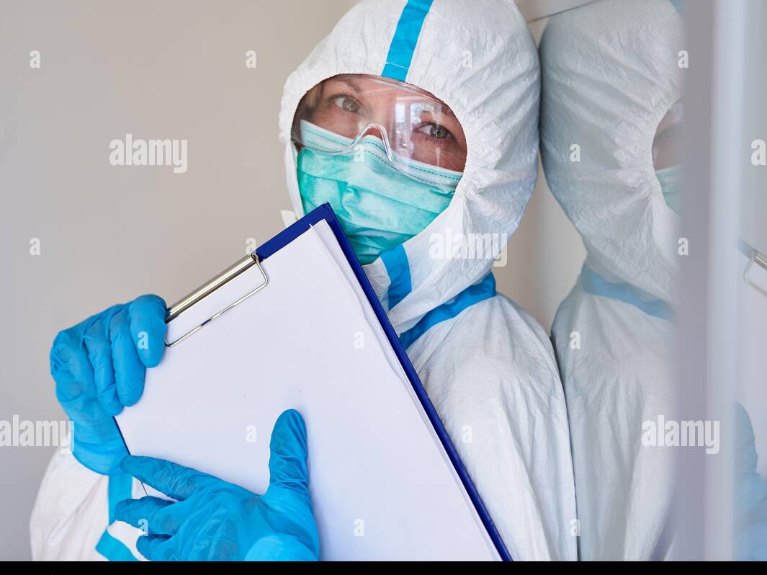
Input: How much distance separates the camera from the metal clip on clipboard at pixel (212, 289) in centimetres? Number only.
Output: 79.8
Input: How far is the white protective suit at pixel (429, 269) from where the picture was taken in centimetres? Number only.
Output: 87.1
Input: Please report the distance between the lens and the blue nitrile glove at pixel (227, 507). Use centimetres. Number only.
Output: 75.0
Input: Camera-to-green surgical mask at pixel (371, 191) range in centimetres? Number only.
Output: 86.1
Input: What's the camera depth reading for the blue clipboard at pixel (383, 322) in centimetres? Number only.
Output: 79.9
Input: Tell me the distance from the viewpoint to pixel (449, 199). Use centimetres. Number only.
Output: 87.9
Input: So how far away from us is pixel (330, 117) in this picture in centimetres? Number only.
Output: 89.2
Input: Give me the depth of pixel (456, 84). Use centimetres. Number only.
Output: 85.8
